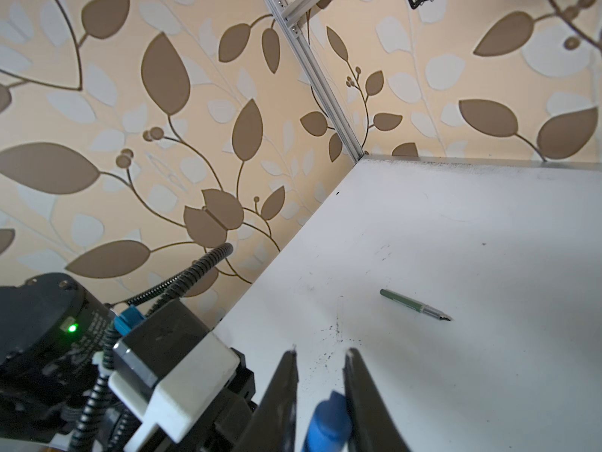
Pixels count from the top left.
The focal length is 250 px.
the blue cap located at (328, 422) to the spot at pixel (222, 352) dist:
6.8 cm.
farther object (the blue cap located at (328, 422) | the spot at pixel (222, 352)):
The spot at pixel (222, 352).
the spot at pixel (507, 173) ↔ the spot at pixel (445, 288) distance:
25.4 cm.
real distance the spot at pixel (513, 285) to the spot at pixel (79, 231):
81.4 cm.
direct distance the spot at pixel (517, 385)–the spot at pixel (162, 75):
80.0 cm.
